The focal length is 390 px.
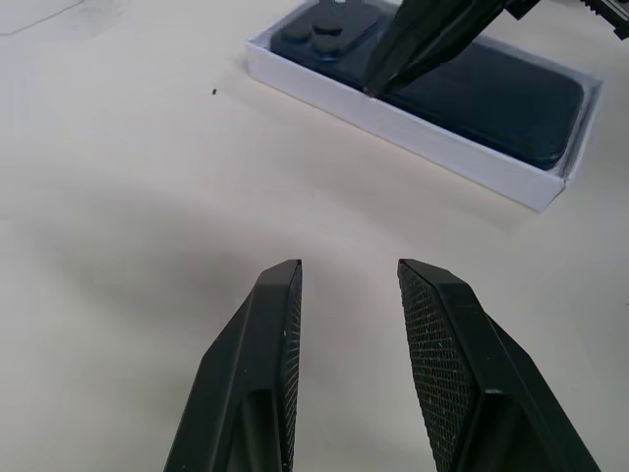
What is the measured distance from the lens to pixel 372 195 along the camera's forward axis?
17.7cm

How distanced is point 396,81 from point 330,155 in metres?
0.046

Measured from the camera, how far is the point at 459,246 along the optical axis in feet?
0.536

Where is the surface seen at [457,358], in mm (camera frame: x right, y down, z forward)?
(24, 20, 64)

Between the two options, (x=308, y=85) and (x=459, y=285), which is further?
(x=308, y=85)

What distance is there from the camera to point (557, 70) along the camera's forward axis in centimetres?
20.0

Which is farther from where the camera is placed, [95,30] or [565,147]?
[95,30]

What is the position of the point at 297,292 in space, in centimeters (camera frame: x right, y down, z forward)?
(-0.4, 1.2, 8.6)

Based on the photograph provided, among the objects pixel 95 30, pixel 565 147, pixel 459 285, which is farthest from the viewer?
pixel 95 30

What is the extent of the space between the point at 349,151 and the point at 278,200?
0.047m

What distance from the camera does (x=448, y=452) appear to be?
66 millimetres

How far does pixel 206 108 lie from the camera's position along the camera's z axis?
0.207 m

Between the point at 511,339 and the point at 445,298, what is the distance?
13 mm

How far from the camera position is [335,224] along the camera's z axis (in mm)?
165

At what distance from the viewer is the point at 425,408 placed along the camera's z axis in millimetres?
80

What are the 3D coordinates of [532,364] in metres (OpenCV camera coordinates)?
(0.035, 0.021, 0.062)

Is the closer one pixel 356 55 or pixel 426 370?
pixel 426 370

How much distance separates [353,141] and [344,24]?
2.67 inches

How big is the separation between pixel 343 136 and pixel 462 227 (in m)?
0.075

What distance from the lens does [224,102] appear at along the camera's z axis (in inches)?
8.28

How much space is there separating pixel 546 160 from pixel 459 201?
0.039 meters

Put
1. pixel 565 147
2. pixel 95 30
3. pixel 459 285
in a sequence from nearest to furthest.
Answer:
pixel 459 285, pixel 565 147, pixel 95 30

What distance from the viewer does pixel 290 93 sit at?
8.35 inches
